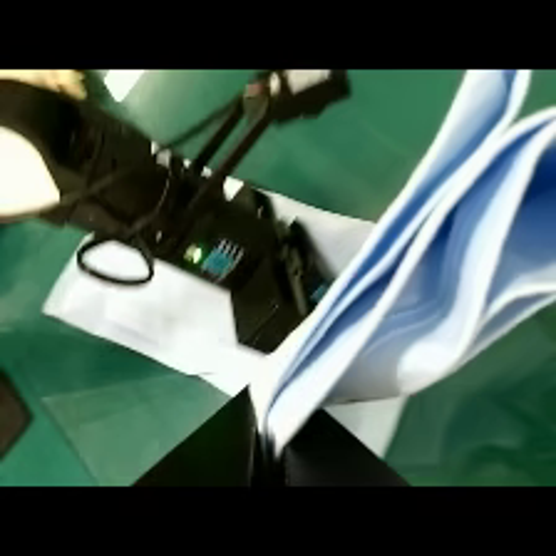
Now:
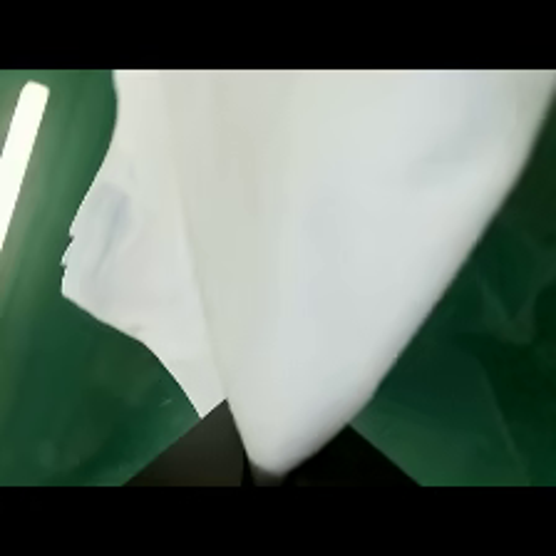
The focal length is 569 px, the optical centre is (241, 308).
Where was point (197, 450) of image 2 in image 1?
on the gripper
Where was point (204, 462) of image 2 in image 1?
on the gripper
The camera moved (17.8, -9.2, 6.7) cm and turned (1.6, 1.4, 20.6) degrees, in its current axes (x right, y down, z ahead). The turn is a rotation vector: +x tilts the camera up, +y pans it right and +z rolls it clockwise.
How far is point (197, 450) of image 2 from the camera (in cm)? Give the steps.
In image 1: it moves with the camera, so can't triangulate
Depth by eye ≈ 11.6 cm
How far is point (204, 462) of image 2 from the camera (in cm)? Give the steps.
In image 1: it moves with the camera, so can't triangulate
Depth by eye ≈ 11.2 cm
